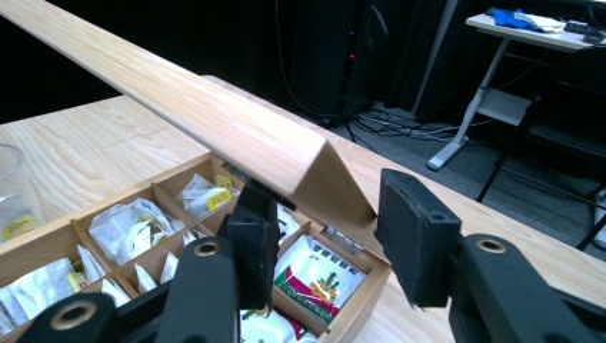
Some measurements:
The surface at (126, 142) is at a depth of 47 centimetres.
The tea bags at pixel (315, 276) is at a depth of 24 centimetres.
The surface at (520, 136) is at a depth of 134 centimetres.
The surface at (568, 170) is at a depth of 189 centimetres.
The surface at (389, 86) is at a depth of 231 centimetres.
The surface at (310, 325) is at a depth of 21 centimetres.
